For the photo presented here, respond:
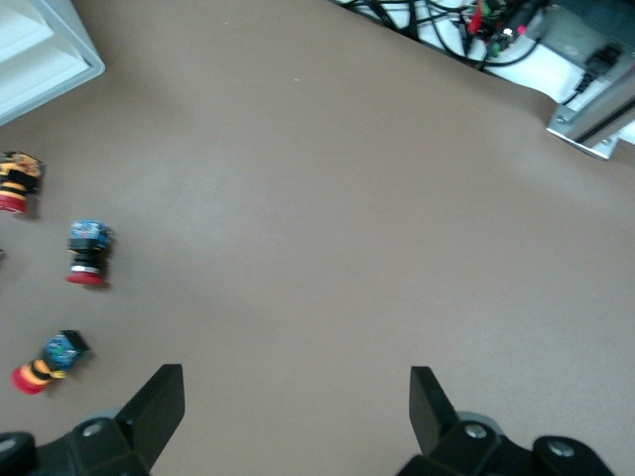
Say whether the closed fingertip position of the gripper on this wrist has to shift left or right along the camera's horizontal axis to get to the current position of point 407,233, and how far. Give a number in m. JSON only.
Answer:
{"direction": "right", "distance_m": 0.118}

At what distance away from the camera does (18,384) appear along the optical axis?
1.442 feet

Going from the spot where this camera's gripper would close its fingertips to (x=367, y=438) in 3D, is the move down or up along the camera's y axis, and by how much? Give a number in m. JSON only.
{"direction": "down", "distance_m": 0.163}

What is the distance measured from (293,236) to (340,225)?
61 mm

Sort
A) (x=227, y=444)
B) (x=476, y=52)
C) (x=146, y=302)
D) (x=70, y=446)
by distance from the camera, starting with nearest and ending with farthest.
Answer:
(x=70, y=446) → (x=227, y=444) → (x=146, y=302) → (x=476, y=52)

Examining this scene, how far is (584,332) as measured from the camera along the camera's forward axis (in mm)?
446

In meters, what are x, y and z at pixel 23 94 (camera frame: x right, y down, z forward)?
(-0.403, -0.200, 0.517)

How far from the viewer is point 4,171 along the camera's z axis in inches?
19.01

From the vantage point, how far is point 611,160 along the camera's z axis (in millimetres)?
479

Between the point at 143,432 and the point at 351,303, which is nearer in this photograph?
the point at 143,432

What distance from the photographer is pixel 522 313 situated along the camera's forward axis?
0.45 m

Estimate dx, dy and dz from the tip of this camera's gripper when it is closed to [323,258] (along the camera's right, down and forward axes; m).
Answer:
(0.014, -0.042, 0.313)

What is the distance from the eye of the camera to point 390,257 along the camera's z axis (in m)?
0.47

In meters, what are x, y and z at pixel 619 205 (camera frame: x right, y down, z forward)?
(0.367, -0.045, 0.468)

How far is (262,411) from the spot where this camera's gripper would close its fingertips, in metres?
0.32

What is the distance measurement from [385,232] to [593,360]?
281mm

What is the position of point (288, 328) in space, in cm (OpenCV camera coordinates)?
(-3.9, 10.4, 46.4)

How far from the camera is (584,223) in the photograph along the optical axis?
0.47 meters

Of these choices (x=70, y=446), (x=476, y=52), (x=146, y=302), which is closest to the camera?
(x=70, y=446)

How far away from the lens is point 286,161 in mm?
502

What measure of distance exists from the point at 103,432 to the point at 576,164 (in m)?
0.56

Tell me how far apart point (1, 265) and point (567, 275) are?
0.71 metres

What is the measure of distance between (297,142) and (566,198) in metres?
0.35

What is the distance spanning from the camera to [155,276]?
1.587 ft

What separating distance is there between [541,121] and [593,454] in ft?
1.64

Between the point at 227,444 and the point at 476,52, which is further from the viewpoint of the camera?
the point at 476,52
